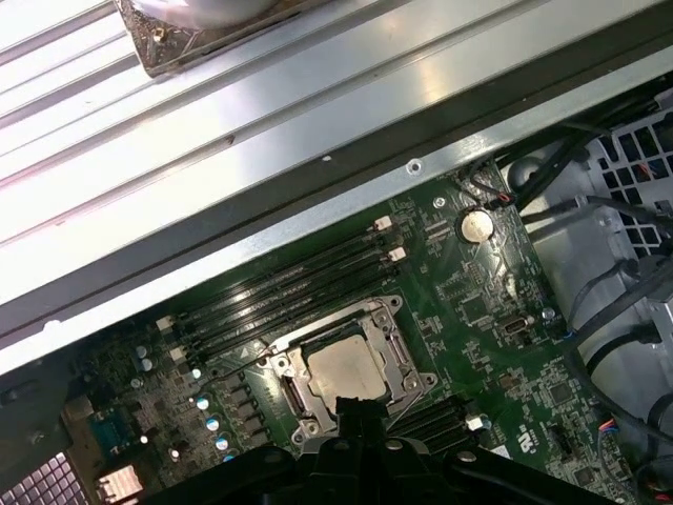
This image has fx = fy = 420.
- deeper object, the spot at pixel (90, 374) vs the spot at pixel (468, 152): the spot at pixel (90, 374)
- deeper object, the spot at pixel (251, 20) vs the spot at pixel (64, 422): the spot at pixel (251, 20)
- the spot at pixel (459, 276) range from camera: 27.3 centimetres
